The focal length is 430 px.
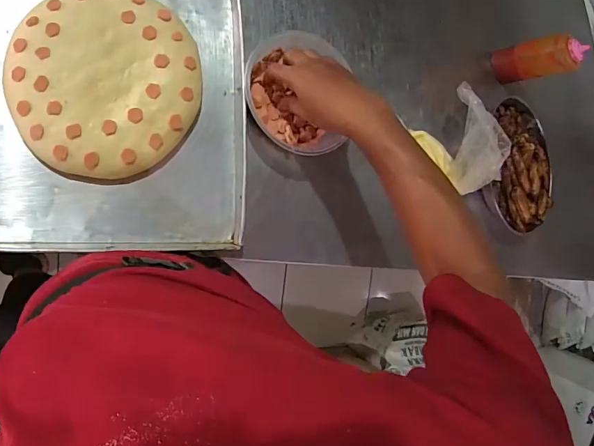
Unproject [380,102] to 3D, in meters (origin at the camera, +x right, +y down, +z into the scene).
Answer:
(0.100, -0.131, 0.462)

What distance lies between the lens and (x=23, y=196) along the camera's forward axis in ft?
1.444

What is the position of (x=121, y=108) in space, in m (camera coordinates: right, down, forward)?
(-0.194, -0.135, 0.451)

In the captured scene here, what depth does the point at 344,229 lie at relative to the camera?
636 millimetres

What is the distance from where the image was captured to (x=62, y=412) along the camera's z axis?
22.5 cm

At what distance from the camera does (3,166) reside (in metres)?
0.424

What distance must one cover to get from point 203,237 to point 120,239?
0.106m

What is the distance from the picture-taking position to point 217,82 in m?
0.541

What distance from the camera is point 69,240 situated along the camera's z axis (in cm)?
46.5

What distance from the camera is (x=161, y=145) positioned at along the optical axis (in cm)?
48.2

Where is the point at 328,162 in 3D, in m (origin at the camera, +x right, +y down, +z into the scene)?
(0.048, -0.086, 0.613)

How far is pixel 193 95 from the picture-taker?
49.5 cm

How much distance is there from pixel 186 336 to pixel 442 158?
1.850 feet

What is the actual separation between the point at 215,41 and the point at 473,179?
445 millimetres

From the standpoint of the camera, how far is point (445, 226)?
1.387ft
